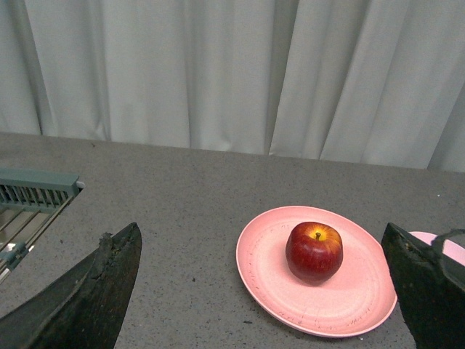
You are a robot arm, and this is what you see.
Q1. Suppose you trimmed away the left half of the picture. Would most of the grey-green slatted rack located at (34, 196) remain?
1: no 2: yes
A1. 1

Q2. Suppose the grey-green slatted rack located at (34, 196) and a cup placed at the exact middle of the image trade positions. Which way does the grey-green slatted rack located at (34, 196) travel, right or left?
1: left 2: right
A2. 2

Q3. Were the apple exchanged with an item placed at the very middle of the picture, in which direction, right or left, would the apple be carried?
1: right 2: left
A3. 2

